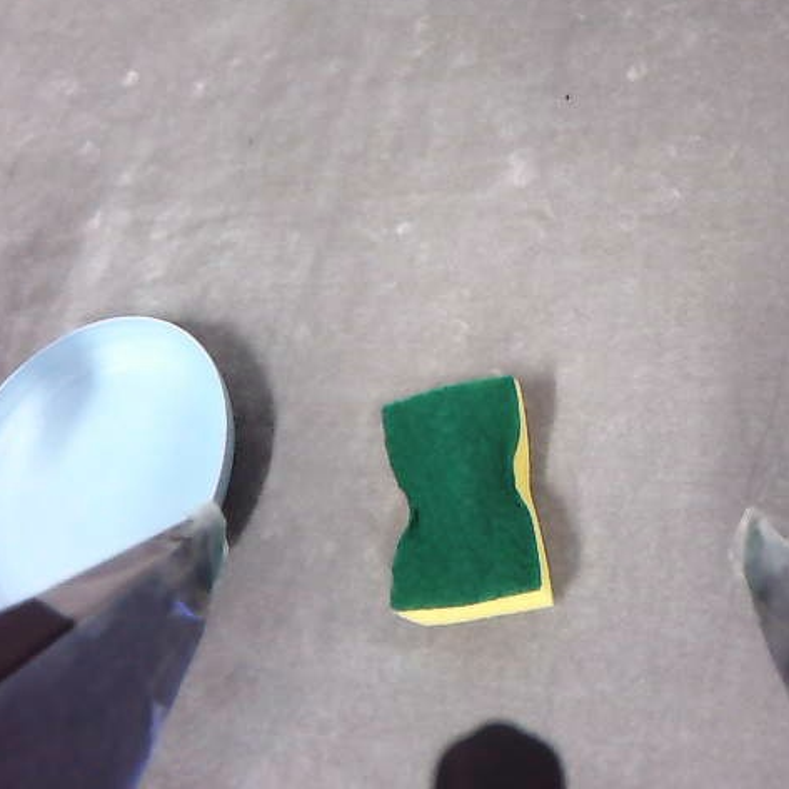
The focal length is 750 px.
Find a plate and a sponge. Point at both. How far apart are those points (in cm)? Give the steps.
Plate: pixel (100, 442), depth ≈ 44.4 cm
Sponge: pixel (471, 562), depth ≈ 31.2 cm
Difference across the image ≈ 22.4 cm
Depth difference = 44.4 − 31.2 = 13.2 cm
Distance = √(difference across the image² + depth difference²) = √(22.4² + 13.2²) = 26.0 cm
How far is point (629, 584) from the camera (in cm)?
32.0
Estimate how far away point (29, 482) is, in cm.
44.7
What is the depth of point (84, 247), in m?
0.534
